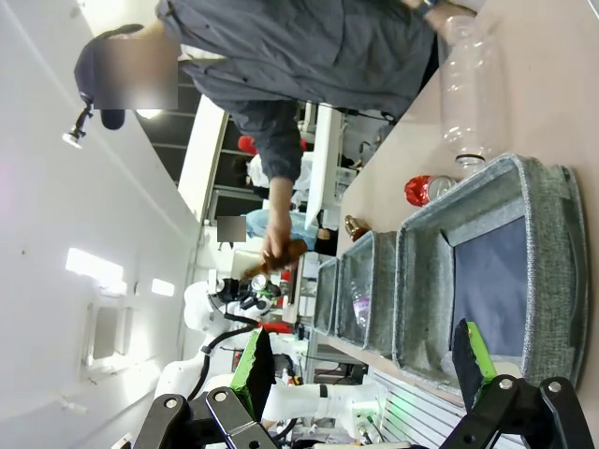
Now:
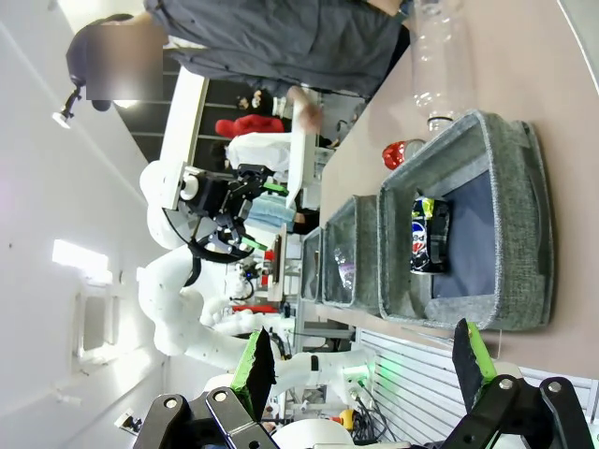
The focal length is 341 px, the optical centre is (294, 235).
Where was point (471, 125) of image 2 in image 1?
[506, 170]
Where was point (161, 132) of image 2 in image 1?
[184, 144]
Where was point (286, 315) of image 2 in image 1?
[300, 337]
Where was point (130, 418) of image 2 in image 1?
[128, 444]
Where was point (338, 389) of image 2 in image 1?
[346, 423]
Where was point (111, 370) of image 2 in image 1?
[120, 380]
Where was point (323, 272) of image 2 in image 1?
[337, 306]
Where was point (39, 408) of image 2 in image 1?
[43, 413]
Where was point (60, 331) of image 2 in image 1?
[70, 339]
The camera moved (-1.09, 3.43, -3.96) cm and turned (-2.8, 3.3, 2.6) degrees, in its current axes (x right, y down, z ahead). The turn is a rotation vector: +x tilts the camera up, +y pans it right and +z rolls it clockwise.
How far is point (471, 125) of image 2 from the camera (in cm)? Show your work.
Same point in image 1: (506, 170)
Lens distortion: too large to triangulate
Depth ~ 31.1 cm
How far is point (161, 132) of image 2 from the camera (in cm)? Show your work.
Same point in image 1: (184, 144)
Lens distortion: too large to triangulate
Depth ~ 534.6 cm
